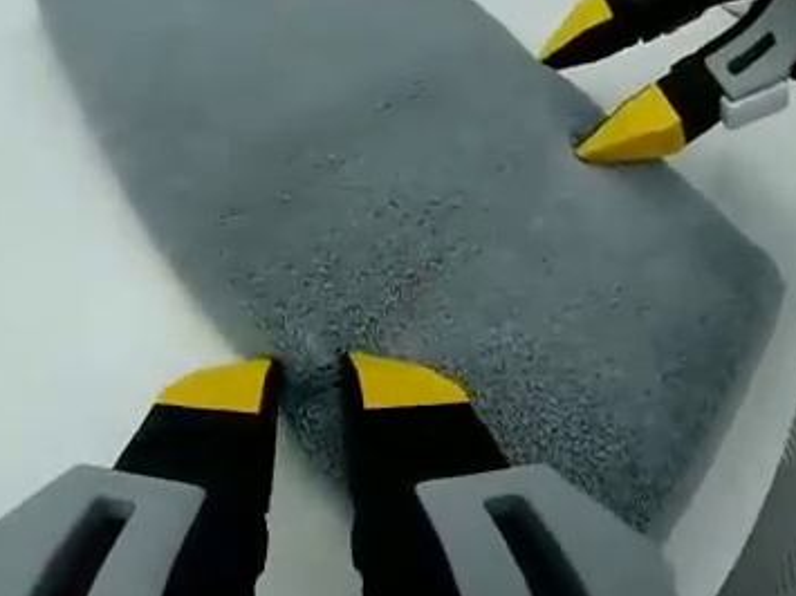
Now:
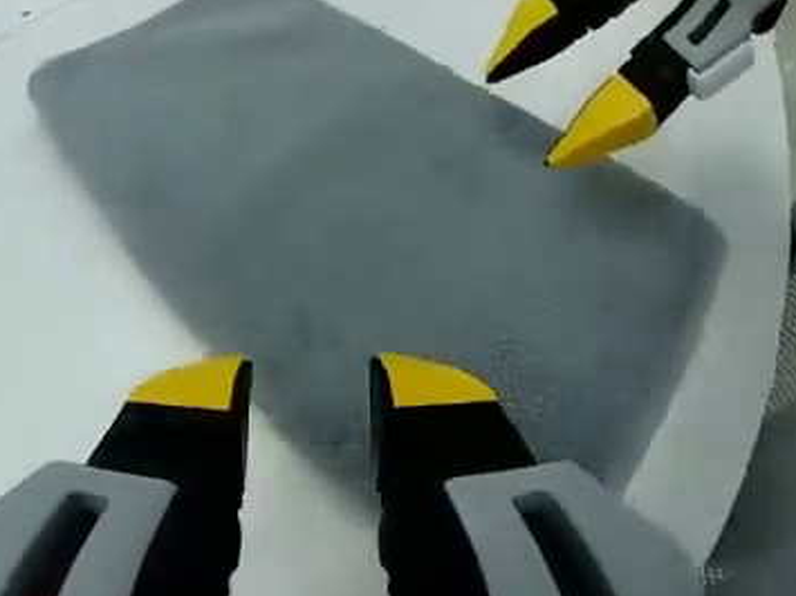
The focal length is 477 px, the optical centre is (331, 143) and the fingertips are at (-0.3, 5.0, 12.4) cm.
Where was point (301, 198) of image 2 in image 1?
[330, 143]
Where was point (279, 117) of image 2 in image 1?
[316, 49]
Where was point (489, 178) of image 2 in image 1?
[533, 157]
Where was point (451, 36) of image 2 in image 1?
[514, 6]
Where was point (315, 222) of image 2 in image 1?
[341, 174]
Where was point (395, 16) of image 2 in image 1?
out of view
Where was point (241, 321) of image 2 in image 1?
[237, 271]
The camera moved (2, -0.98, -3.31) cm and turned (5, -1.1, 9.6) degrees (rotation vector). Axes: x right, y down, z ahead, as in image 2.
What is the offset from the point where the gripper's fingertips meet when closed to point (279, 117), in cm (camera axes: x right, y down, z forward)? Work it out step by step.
In image 1: (316, 49)
Lens distortion: small
With the camera's turn undone = (316, 49) rotated by (-5, 1.1, -9.6) degrees = (313, 94)
Disparity in x = 313 - 279 = 34 px
Pixels from centre = 313 - 331 = -18 px
Depth = (focal length * move right - pixels from centre * move ahead) / disparity = (477 * 2 - (-18) * (-3.31)) / 34 = (954 - 59.58) / 34 = 894.42 / 34 = 26.3 cm
Right of the camera = (x - centre x) * depth / focal length = (279 - 331) * 26.3 / 477 = -2.9 cm
Down from the camera = (y - centre y) * depth / focal length = (117 - 143) * 26.3 / 477 = -1.4 cm
From the fingertips = (right, down, depth) - fingertips = (-2.9, -1.4, 26.3) - (-0.3, 5.0, 12.4) = (-2.6, -6.4, 13.9) cm
Would closing now pinch that exact spot? no
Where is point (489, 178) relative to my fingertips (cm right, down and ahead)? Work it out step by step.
In image 1: (533, 157)
Lens distortion: too large to triangulate
Depth by eye ≈ 22.7 cm
Right of the camera ≈ 7.8 cm
Down from the camera ≈ 1.7 cm
From the fingertips = (right, down, depth) - fingertips = (7.8, 1.7, 22.7) - (-0.3, 5.0, 12.4) = (8.1, -3.3, 10.3) cm
Would closing now pinch that exact spot? no
